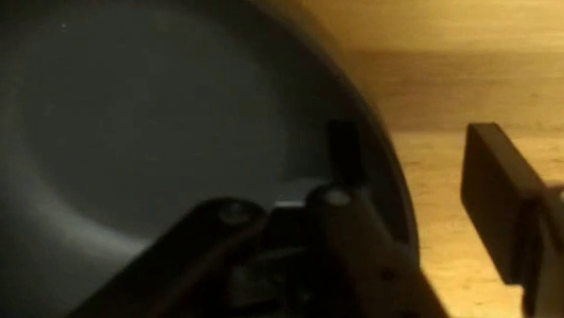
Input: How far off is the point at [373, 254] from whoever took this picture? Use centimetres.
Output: 10 centimetres
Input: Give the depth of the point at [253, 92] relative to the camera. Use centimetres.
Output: 22 centimetres
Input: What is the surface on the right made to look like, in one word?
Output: Wood
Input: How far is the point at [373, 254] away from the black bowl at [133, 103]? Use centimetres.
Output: 14 centimetres
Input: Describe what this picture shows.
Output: A blurry close-up shows black gripper parts over a large, round, dark dish or pan on a light brown wooden surface.
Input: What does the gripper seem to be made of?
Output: Black plastic or metal
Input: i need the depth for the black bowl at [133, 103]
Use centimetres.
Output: 23 centimetres
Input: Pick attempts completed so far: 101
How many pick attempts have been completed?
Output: So far, 101 pick attempts have been completed.
